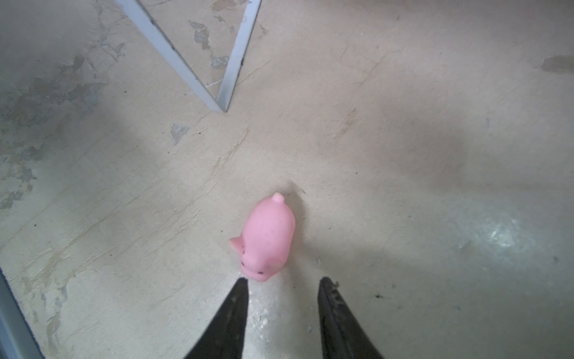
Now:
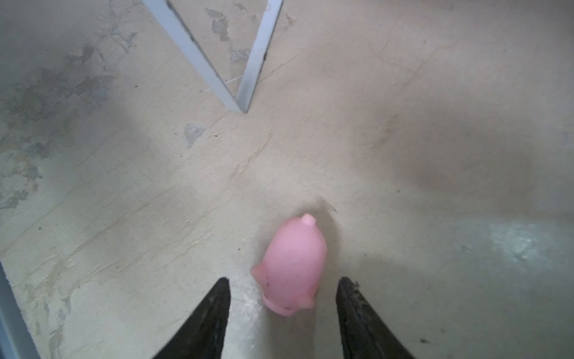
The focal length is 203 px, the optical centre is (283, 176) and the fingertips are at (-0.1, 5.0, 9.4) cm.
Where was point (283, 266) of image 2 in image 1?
[256, 238]
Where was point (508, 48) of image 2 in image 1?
[444, 51]
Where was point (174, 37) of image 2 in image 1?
[157, 47]
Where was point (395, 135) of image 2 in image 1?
[353, 126]
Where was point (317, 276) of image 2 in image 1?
[286, 243]
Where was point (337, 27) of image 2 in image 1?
[305, 35]
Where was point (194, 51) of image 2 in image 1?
[175, 59]
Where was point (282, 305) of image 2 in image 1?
[255, 270]
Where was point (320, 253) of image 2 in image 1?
[288, 224]
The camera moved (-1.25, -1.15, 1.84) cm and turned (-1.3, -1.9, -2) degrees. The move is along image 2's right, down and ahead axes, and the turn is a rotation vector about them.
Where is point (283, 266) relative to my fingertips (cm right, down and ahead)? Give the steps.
In image 1: (256, 238)
Lens distortion: small
Without the rotation = (256, 238) rotated by (1.3, 1.9, 2) degrees = (261, 232)
Shift in y = 232 − 266 = -34 px
Pixels from centre = 232 − 176 = 56 px
Depth = (focal length × move down − pixels from centre × move ahead) / shift = (203 × (-1.15) − 56 × 1.84) / (-34) = (-233.45 − 103.04) / (-34) = -336.49 / (-34) = 9.9 cm
Right of the camera ≈ 0.0 cm
Down from the camera ≈ 4.1 cm
From the fingertips = (right, down, depth) − fingertips = (0.0, 4.1, 9.9) − (-0.1, 5.0, 9.4) = (0.1, -0.9, 0.5) cm
Between the fingers? maybe
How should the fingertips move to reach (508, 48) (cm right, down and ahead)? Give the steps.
In image 1: (444, 51)
Lens distortion: small
Without the rotation = (444, 51) rotated by (1.3, 1.9, 2) degrees = (462, 47)
Shift in x = 462 − 508 = -46 px
Pixels from centre = 462 − 283 = 179 px
Depth = (focal length × move right − pixels from centre × move ahead) / shift = (203 × (-1.25) − 179 × 1.84) / (-46) = (-253.75 − 329.36) / (-46) = -583.11 / (-46) = 12.7 cm
Right of the camera ≈ 14.1 cm
Down from the camera ≈ -7.5 cm
From the fingertips = (right, down, depth) − fingertips = (14.1, -7.5, 12.7) − (-0.1, 5.0, 9.4) = (14.2, -12.5, 3.3) cm
Between the fingers? no
